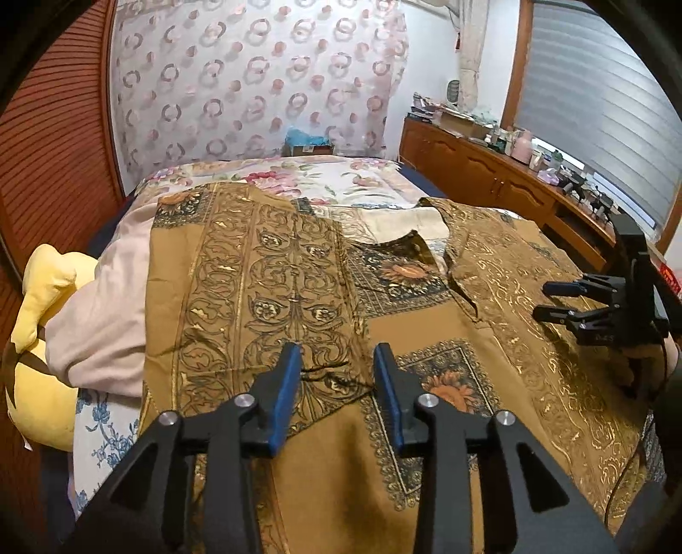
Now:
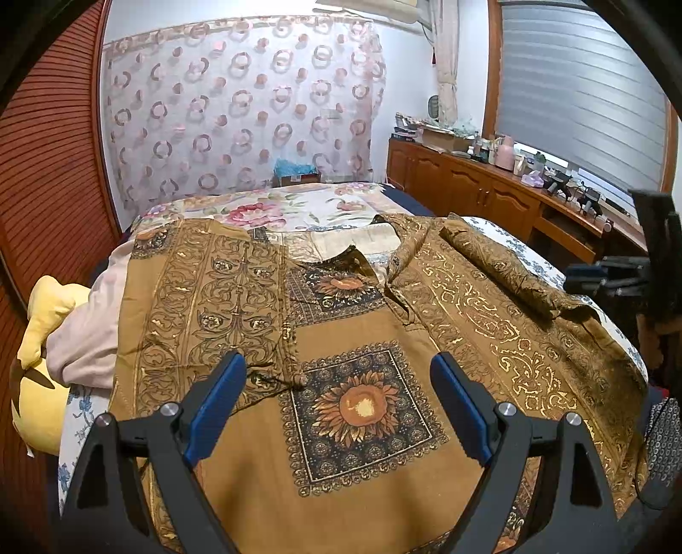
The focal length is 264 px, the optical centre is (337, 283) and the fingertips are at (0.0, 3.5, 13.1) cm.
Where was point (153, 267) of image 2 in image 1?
[186, 239]
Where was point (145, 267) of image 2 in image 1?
[176, 239]
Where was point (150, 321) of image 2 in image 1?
[189, 310]
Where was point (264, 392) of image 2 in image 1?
[344, 398]
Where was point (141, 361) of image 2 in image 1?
[180, 364]
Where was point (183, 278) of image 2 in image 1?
[225, 254]
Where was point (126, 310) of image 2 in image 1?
[155, 294]
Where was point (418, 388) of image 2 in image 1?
[490, 388]
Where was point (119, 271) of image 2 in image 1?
[138, 242]
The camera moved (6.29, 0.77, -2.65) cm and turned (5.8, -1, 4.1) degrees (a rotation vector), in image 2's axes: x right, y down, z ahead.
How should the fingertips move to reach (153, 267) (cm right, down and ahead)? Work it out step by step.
Same point in image 1: (186, 239)
Lens distortion: too large to triangulate
Estimated depth ≈ 21.4 cm
Right of the camera ≈ -18.3 cm
Down from the camera ≈ -1.6 cm
From the fingertips = (right, down, depth) - fingertips = (-18.3, -1.6, 21.4) - (0.0, 3.5, 13.1) = (-18.3, -5.1, 8.3) cm
Would the fingertips close on that exact spot? no
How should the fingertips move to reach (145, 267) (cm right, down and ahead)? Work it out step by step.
Same point in image 1: (176, 239)
Lens distortion: too large to triangulate
Estimated depth ≈ 21.3 cm
Right of the camera ≈ -19.3 cm
Down from the camera ≈ -1.6 cm
From the fingertips = (right, down, depth) - fingertips = (-19.3, -1.6, 21.3) - (0.0, 3.5, 13.1) = (-19.3, -5.1, 8.2) cm
Would the fingertips close on that exact spot? no
